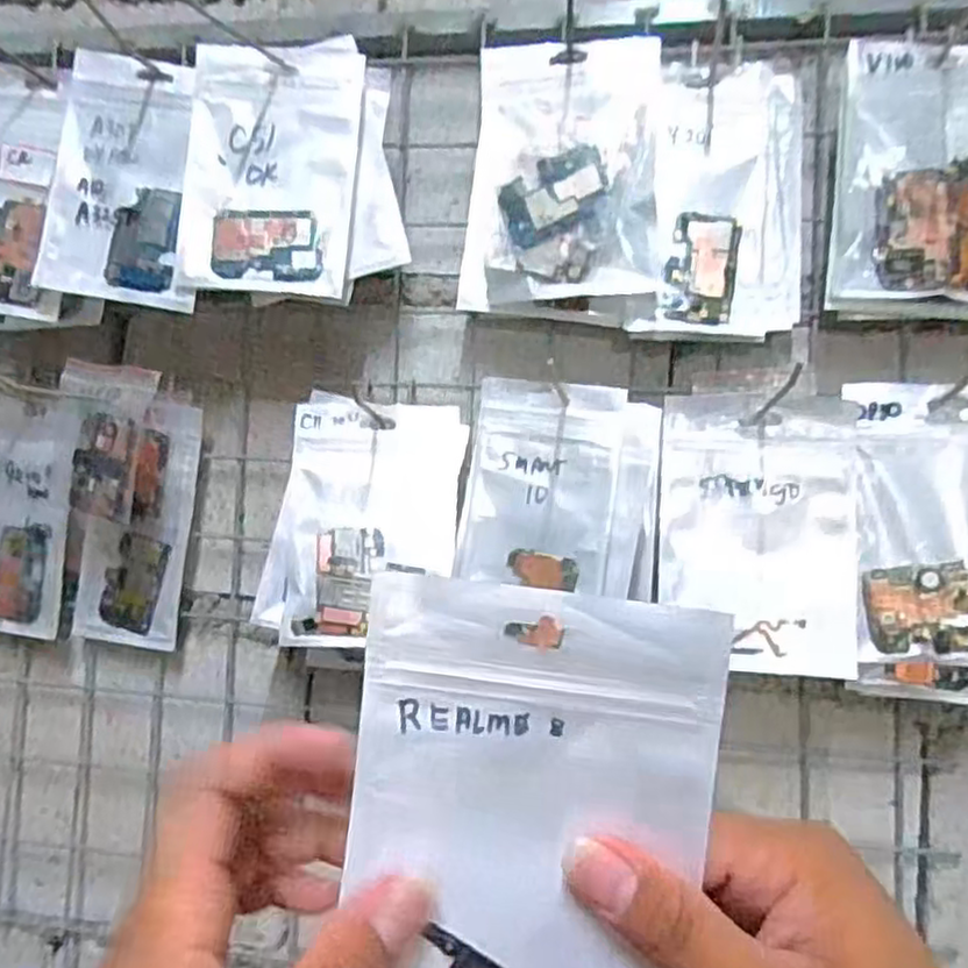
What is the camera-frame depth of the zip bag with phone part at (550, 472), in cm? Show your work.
Edge pixels: (553, 384), (528, 586)
Physical span across the view ≈ 11.5 cm
Apparent span = √((553 - 528)² + (586 - 384)²) = 204 px
Focal length ≈ 800 px
Depth = focal length · physical span / apparent span = 800 · 11.5 / 204 = 45.1 cm
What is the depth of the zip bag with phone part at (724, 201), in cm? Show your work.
Edge pixels: (708, 65), (704, 339)
Physical span across the view ≈ 16.5 cm
Apparent span = √((708 - 704)² + (339 - 65)²) = 274 px
Depth = focal length · physical span / apparent span = 800 · 16.5 / 274 = 48.2 cm
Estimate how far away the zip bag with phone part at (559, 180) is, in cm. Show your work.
Edge pixels: (598, 40), (598, 323)
Physical span across the view ≈ 17.2 cm
Apparent span = 323 - 40 = 283 px
Depth = focal length · physical span / apparent span = 800 · 17.2 / 283 = 48.6 cm
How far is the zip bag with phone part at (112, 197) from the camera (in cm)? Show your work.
Edge pixels: (112, 53), (112, 302)
Physical span across the view ≈ 15.7 cm
Apparent span = 302 - 53 = 249 px
Depth = focal length · physical span / apparent span = 800 · 15.7 / 249 = 50.4 cm
